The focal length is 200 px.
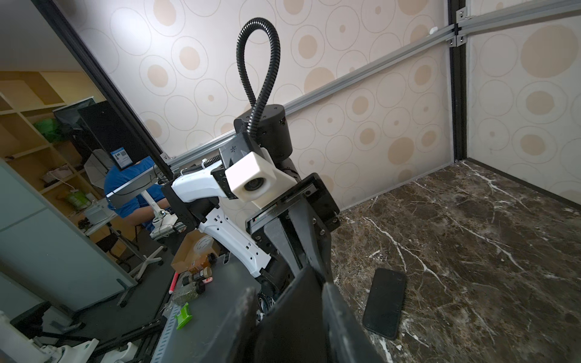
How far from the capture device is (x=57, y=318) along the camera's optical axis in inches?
82.65

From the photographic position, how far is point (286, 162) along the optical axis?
296 mm

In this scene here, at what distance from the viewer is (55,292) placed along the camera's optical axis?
216.2 centimetres

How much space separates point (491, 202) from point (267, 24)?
744 millimetres

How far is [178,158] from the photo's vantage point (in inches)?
27.37

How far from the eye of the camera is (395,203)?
0.725 meters

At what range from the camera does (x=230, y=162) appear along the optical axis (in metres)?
0.171

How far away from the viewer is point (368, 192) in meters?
0.857

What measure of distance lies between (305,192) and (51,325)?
10.914ft

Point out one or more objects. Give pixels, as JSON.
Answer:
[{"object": "case", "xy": [296, 301]}]

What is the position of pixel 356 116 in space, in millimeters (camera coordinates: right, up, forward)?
(237, 210, 725)

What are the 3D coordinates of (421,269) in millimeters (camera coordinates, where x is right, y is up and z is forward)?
(332, -215, 517)

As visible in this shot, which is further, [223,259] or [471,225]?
[223,259]

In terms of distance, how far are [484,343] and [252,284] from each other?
1.905ft

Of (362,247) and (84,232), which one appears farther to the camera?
(84,232)

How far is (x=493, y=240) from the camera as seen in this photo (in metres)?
0.503

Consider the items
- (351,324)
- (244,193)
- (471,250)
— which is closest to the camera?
(351,324)

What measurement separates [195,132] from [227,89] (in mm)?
176
